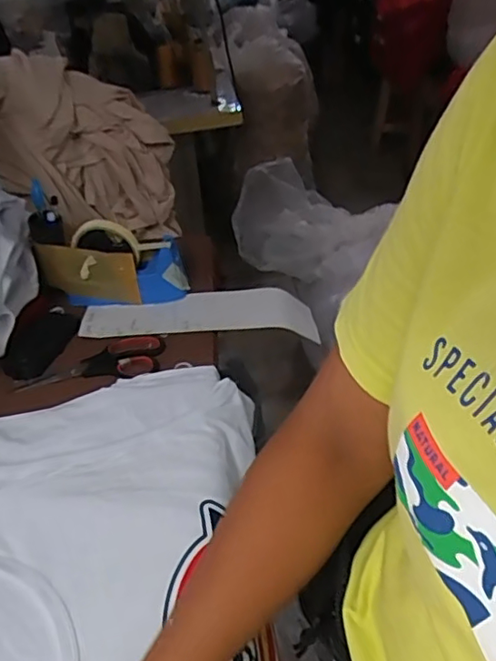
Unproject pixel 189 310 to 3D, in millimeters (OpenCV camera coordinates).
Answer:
(-78, -25, 749)

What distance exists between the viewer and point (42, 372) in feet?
2.189

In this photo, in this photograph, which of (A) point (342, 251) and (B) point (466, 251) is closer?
(B) point (466, 251)

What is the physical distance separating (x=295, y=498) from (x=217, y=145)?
1.571 meters

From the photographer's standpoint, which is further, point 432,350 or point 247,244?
point 247,244

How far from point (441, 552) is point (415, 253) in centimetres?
13.2

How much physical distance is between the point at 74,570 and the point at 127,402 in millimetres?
191

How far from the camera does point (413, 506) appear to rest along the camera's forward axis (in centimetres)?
23.9

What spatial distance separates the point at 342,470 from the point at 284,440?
0.041 meters

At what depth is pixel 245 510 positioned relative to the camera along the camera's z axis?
35.9 centimetres

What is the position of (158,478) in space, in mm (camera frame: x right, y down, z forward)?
(-87, 144, 535)

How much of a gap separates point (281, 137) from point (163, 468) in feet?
5.340

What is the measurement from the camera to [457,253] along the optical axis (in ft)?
0.786

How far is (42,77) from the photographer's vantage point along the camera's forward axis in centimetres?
83.7

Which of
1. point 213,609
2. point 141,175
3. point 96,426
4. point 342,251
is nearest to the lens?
point 213,609

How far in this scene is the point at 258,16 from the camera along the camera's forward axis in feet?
6.803

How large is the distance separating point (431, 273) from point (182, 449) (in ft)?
1.222

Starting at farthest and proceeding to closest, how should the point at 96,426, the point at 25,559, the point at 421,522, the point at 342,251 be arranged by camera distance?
the point at 342,251 → the point at 96,426 → the point at 25,559 → the point at 421,522

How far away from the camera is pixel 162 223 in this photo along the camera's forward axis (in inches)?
39.44

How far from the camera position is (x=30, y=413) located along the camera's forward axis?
600 mm

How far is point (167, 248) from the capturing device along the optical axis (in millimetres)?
745

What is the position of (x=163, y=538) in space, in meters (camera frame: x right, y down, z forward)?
(-0.076, 0.186, 0.488)

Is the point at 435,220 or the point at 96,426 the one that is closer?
the point at 435,220
